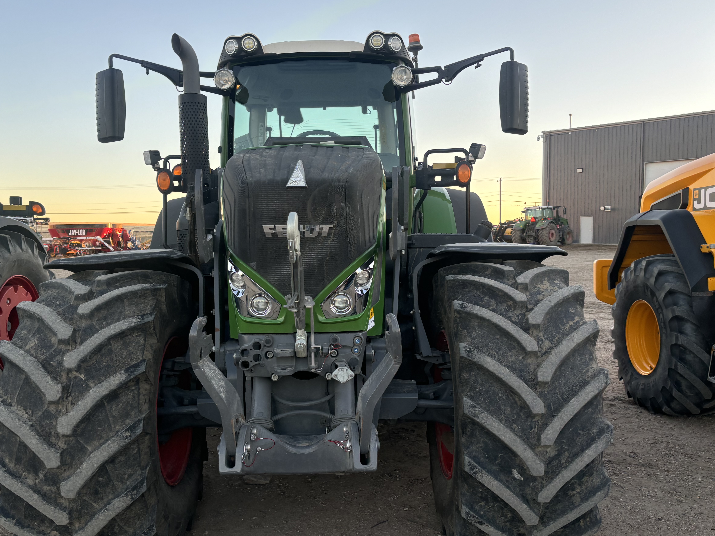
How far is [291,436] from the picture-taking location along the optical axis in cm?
249

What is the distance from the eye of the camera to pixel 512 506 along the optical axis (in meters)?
2.24

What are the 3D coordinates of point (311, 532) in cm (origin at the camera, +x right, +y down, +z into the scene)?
(-22, 128, 283)

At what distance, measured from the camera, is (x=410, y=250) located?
3279 millimetres

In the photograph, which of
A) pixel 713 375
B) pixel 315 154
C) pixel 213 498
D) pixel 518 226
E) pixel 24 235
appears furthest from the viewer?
pixel 518 226

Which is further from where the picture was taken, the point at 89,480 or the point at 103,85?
the point at 103,85

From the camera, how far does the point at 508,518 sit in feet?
7.60

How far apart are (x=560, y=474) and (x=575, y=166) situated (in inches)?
1514

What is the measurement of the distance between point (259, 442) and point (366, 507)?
40.4 inches

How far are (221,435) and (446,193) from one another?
297 centimetres

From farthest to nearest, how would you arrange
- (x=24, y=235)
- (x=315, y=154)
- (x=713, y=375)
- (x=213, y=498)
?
(x=24, y=235), (x=713, y=375), (x=213, y=498), (x=315, y=154)

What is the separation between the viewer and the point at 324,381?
2581mm

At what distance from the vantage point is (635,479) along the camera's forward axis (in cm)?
352

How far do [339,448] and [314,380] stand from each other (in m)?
0.36

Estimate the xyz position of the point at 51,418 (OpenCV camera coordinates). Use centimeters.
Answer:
(-115, 56, 218)

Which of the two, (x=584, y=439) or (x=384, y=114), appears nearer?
(x=584, y=439)

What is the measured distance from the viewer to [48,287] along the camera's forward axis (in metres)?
2.55

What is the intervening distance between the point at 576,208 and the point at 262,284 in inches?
1503

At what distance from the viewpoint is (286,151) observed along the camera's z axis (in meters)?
2.69

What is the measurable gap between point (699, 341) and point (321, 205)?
3.34 m

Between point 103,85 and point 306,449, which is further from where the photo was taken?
point 103,85

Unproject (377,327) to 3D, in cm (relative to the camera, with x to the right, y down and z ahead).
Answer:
(9, 28, 273)

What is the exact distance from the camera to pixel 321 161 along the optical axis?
8.50 ft
